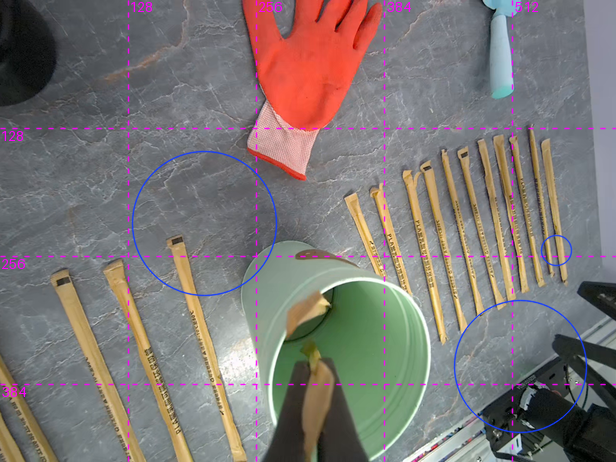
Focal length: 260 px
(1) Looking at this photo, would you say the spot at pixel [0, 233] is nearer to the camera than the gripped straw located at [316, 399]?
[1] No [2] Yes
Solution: 1
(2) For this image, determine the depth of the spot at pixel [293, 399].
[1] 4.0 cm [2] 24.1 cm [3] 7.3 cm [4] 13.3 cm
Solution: 3
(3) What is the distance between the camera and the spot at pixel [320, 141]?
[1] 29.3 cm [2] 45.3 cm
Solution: 1
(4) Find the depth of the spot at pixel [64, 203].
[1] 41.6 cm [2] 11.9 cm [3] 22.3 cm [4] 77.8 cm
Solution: 3
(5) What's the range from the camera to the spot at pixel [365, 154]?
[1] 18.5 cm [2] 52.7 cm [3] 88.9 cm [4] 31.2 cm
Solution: 4
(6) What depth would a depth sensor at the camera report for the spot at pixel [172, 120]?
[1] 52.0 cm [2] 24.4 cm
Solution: 2
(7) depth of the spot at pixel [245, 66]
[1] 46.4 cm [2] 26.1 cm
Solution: 2
